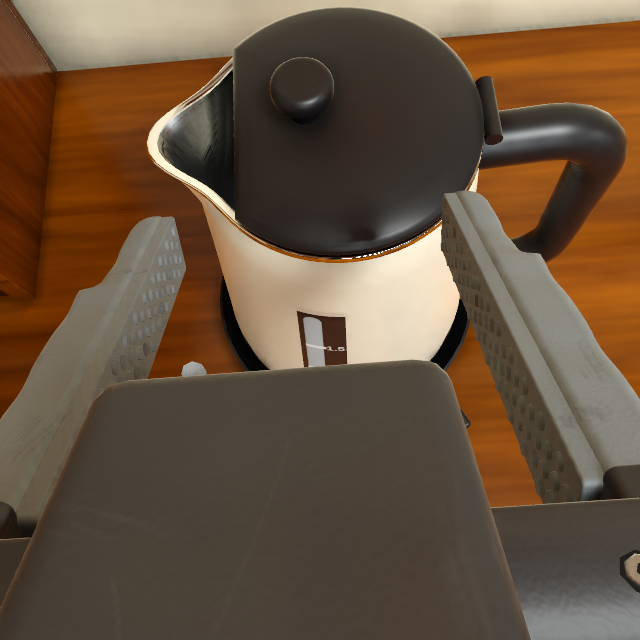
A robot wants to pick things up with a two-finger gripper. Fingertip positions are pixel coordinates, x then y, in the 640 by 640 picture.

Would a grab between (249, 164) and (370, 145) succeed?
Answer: No

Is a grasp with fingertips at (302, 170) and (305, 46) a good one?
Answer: Yes

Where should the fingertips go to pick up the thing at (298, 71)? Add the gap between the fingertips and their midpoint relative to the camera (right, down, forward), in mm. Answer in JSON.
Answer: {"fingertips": [[245, 114], [362, 99]], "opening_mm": 46, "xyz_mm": [-6, -83, 231]}

